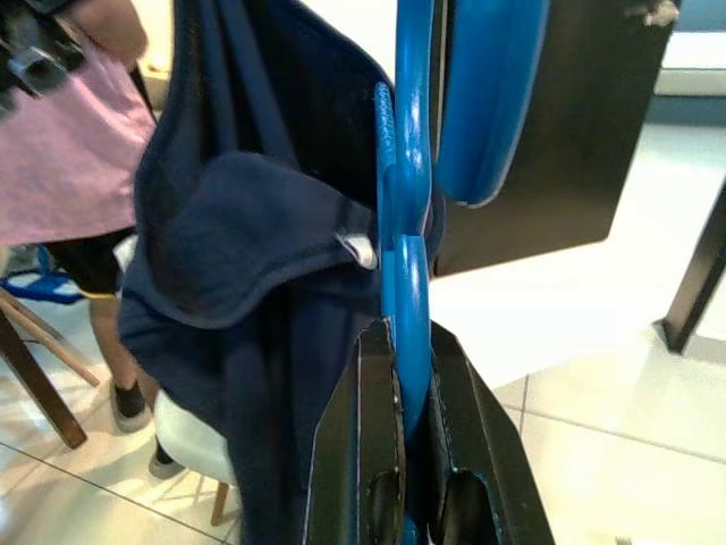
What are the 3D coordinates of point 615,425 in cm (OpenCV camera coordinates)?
(53.5, 34.3, 96.9)

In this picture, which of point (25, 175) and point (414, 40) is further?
point (25, 175)

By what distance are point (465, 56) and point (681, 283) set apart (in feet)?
4.157

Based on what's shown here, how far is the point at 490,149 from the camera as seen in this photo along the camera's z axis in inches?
2.62

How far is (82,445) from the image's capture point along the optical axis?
110.8 centimetres

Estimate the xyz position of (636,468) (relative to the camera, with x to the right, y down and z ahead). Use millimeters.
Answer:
(536, 402, 893)

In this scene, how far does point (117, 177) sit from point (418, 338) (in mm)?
763

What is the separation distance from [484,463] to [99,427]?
134.4cm

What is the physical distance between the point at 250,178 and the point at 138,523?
103.5cm

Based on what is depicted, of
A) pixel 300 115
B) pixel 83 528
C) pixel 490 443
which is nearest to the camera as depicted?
pixel 490 443

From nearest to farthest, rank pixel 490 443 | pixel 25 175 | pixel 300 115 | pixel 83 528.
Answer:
pixel 490 443 → pixel 300 115 → pixel 25 175 → pixel 83 528

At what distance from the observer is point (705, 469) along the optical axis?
873 mm

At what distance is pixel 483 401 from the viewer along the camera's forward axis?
7.5 cm

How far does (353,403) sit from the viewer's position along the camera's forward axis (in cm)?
7.4

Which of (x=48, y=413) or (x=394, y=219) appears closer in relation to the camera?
(x=394, y=219)

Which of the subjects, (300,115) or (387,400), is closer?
(387,400)

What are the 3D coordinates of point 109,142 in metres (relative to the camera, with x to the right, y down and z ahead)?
(-0.389, -0.185, 0.686)

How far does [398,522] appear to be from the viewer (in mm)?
62

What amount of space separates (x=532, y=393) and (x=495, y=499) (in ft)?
3.619

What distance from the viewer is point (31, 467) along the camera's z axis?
42.44 inches

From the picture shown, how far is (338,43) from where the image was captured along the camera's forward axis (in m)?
0.188

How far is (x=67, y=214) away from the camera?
70.8cm
